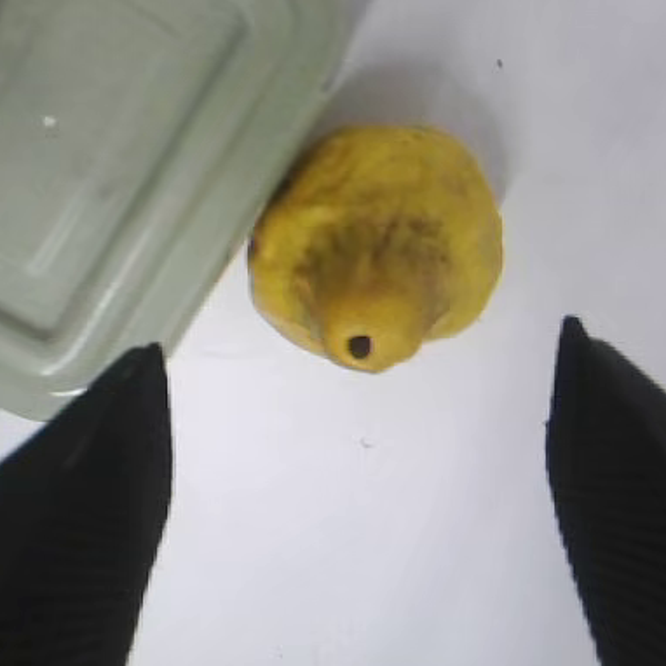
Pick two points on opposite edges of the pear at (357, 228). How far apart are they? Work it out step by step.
True span ~ 6.5 cm
Edge pixels: (288, 182), (482, 312)
Apparent span = sqrt((482 - 288)**2 + (312 - 182)**2) = 234 px
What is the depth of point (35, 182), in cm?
21.3
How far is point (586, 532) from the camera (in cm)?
10.7
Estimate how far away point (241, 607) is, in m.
0.301
